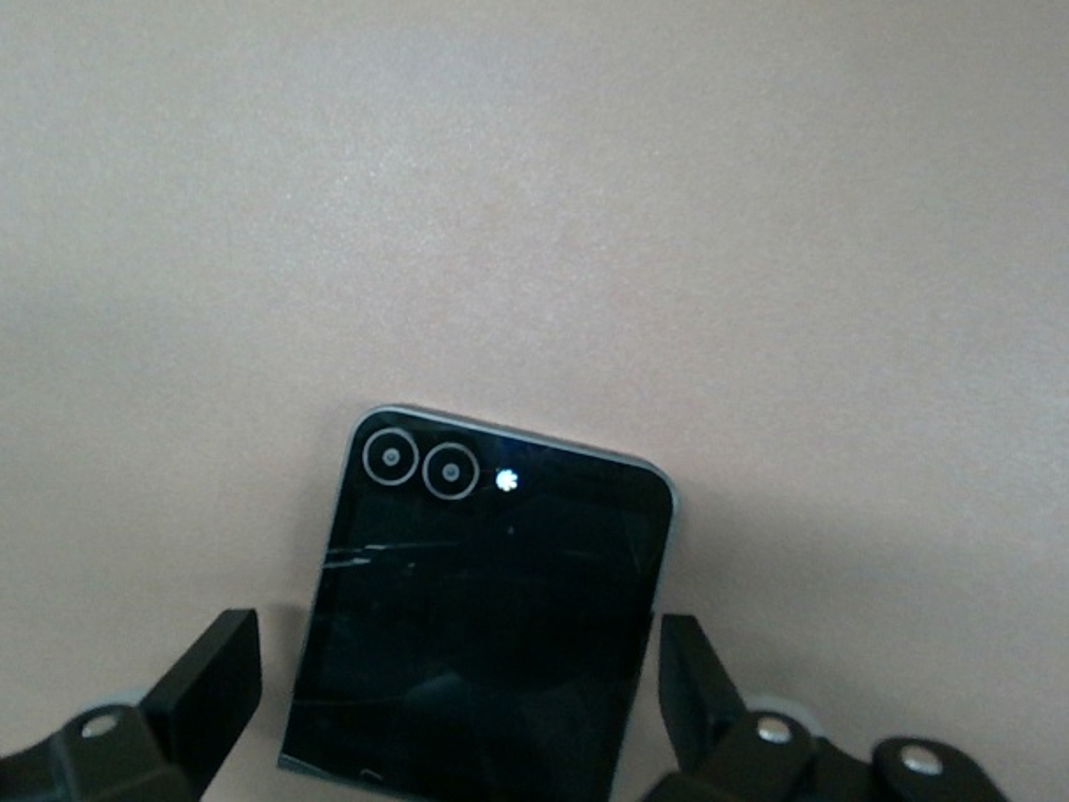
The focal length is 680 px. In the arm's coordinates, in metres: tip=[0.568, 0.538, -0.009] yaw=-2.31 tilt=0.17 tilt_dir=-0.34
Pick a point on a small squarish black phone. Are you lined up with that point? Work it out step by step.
Small squarish black phone: pixel (480, 611)
Where the gripper would land: (465, 630)
Offset right in the picture ~ 0.005 m
Offset up in the picture ~ 0.007 m
Picture right, in the arm's axes = (cos(yaw), sin(yaw)) = (cos(-2.31), sin(-2.31)) = (-0.674, -0.739)
Picture up, in the arm's axes = (-sin(yaw), cos(yaw)) = (0.739, -0.674)
Move = offset right * picture right + offset up * picture up = 0.005 * (-0.674, -0.739) + 0.007 * (0.739, -0.674) = (0.002, -0.008) m
New position = tip + move = (0.568, 0.538) + (0.002, -0.008) = (0.570, 0.530) m
Length of the move = sqrt(0.002**2 + (-0.008)**2) = 0.008 m
Lined up (within 0.02 m)? 0.008 < 0.02, so yes
